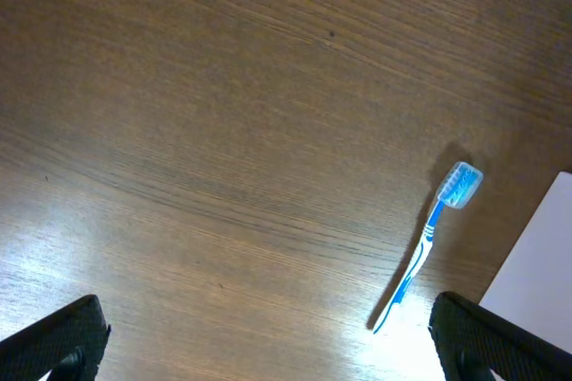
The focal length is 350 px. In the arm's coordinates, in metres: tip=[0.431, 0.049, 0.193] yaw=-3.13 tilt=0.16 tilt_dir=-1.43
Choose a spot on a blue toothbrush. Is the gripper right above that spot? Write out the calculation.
Blue toothbrush: at (463, 180)
Spot straight below the gripper: (276, 160)
Gap right in the image ≈ 0.152 m
Gap up in the image ≈ -0.011 m
Image right, in the arm's axes = (cos(yaw), sin(yaw)) = (cos(-3.13), sin(-3.13)) = (-1.000, -0.012)
Image up, in the arm's axes = (-sin(yaw), cos(yaw)) = (0.012, -1.000)
Move = gap right × image right + gap up × image up = 0.152 × (-1.000, -0.012) + (-0.011) × (0.012, -1.000) = (-0.152, 0.009) m
New position = tip + move = (0.431, 0.049) + (-0.152, 0.009) = (0.279, 0.058) m
Distance to move = √((-0.152)² + 0.009²) = 0.152 m
Lined up (within 0.02 m)? 0.152 ≥ 0.02, so no
